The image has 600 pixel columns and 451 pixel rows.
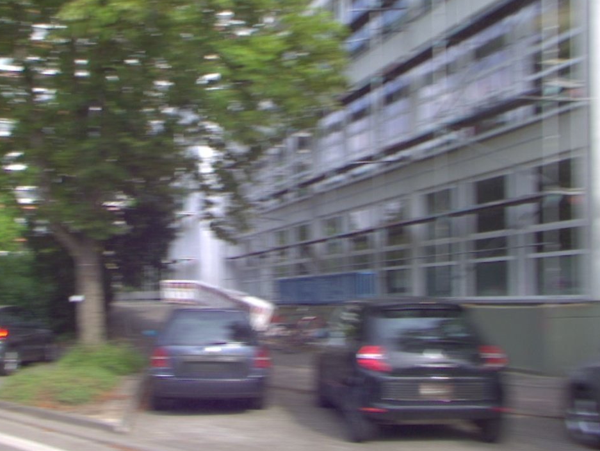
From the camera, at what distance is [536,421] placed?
8358mm

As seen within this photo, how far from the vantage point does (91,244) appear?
12373 mm

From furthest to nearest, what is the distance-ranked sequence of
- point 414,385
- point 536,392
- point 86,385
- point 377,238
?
point 377,238 → point 536,392 → point 86,385 → point 414,385

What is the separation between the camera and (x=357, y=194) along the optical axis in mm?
20651

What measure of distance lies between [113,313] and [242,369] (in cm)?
1779

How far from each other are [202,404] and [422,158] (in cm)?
1105

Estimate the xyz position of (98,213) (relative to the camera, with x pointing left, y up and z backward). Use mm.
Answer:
(4009, 254, -12247)

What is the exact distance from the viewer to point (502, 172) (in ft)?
50.8

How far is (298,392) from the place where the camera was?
424 inches

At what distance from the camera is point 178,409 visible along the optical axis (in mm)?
8526

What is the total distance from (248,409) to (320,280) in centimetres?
1070

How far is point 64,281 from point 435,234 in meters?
12.1

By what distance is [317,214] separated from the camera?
2291 centimetres

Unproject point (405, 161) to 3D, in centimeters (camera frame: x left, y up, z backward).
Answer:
(-283, 164, -1822)

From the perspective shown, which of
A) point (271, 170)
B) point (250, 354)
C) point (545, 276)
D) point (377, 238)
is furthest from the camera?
point (271, 170)

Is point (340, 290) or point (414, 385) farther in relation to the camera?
point (340, 290)

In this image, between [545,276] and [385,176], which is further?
[385,176]

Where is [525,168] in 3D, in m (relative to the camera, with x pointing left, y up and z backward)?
(-4.86, 1.15, -14.87)

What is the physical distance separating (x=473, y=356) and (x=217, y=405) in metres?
3.93

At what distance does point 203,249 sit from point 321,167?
8360mm

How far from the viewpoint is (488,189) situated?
1618cm

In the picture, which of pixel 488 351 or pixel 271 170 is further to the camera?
pixel 271 170

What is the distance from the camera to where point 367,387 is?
257 inches
